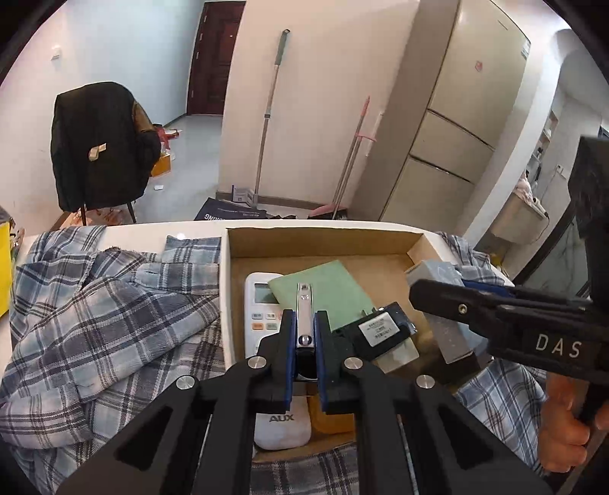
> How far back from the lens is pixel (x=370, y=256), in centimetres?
27.3cm
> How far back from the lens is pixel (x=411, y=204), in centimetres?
112.1cm
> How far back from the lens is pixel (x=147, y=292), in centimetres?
16.5cm
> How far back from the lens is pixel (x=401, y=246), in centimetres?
27.8cm
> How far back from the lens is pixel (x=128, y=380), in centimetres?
12.2cm
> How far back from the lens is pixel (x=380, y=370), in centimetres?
7.3cm
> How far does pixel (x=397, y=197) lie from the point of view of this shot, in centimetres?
109.6cm
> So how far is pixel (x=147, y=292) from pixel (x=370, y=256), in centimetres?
24.1cm
